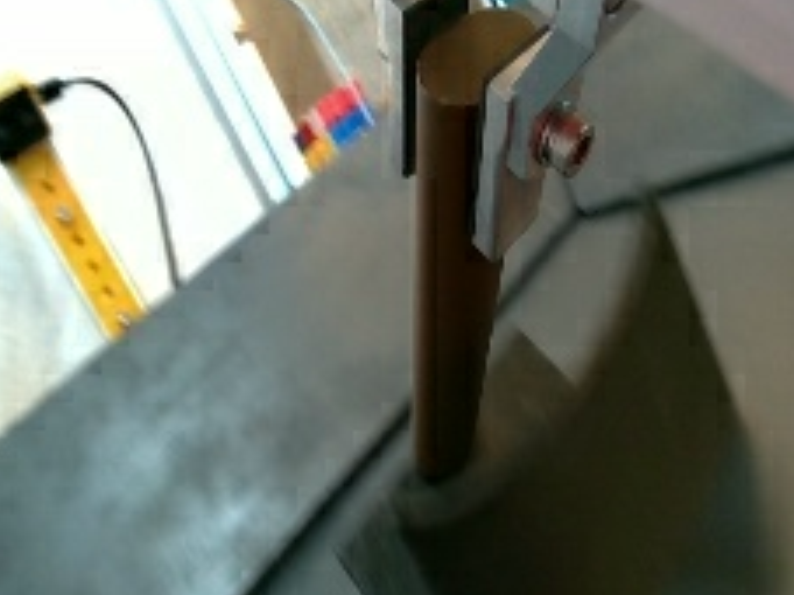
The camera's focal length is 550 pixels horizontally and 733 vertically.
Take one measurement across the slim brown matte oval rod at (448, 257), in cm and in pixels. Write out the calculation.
Actual size ≈ 14.6 cm
Edges: (420, 472), (482, 11)
Size in pixels = sqrt((482 - 420)^2 + (472 - 11)^2) = 465 px
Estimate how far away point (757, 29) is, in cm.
6.3
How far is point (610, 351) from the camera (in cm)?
16.4
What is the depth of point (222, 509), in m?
0.35
